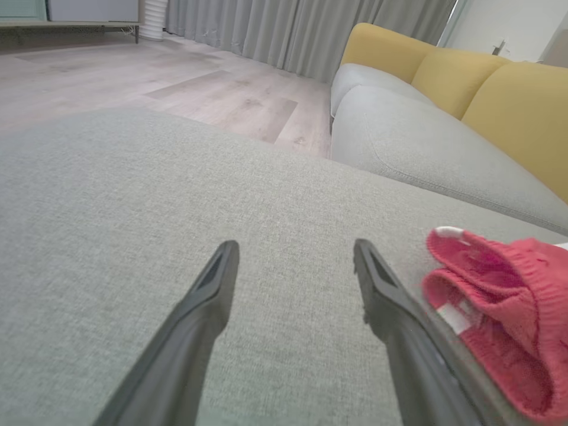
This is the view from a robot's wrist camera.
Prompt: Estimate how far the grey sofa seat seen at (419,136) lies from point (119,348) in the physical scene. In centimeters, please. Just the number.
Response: 78.0

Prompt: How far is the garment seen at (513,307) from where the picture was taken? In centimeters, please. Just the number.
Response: 15.6

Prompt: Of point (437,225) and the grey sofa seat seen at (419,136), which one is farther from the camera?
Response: grey sofa seat seen at (419,136)

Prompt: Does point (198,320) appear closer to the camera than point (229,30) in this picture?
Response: yes

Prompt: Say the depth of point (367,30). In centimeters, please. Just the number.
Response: 242.4

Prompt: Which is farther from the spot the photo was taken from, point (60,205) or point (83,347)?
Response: point (60,205)

